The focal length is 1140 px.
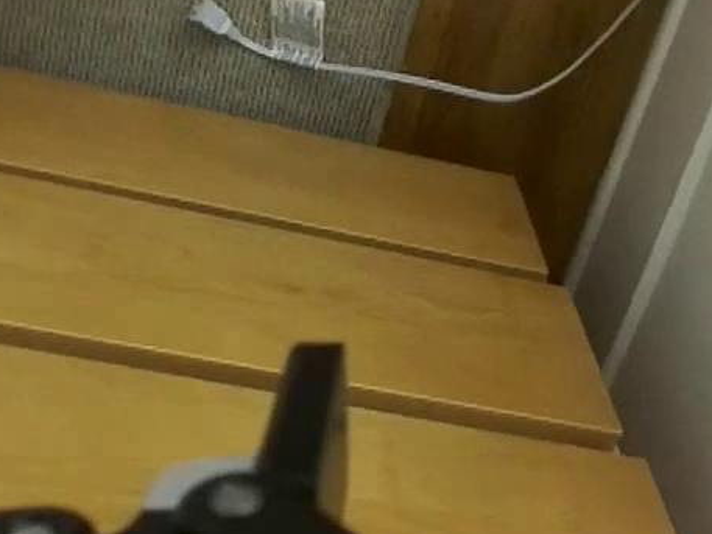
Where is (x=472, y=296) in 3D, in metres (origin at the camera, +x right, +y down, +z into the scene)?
(0.089, 0.022, 0.855)

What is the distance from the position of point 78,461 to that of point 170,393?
85 millimetres

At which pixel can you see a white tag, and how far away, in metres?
[295, 25], 1.150 metres

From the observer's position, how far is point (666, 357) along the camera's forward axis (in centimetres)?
102.1

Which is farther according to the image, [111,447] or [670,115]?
[670,115]

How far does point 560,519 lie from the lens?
0.627m

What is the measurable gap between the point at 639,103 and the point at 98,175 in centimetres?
58.0

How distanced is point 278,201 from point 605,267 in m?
0.429

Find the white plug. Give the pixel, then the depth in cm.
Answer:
(212, 16), 113.4 cm

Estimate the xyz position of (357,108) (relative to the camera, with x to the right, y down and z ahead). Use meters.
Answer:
(0.003, -0.165, 1.186)

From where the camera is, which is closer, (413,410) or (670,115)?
(413,410)

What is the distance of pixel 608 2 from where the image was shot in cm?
115.0

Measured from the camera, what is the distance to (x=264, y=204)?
92.2 cm

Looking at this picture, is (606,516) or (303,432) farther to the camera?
(606,516)

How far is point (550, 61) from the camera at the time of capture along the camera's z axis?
1.173 metres

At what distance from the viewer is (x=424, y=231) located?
37.30 inches

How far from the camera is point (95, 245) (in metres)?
0.801

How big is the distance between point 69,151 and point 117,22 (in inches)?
9.77

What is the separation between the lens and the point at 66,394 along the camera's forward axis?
0.634m
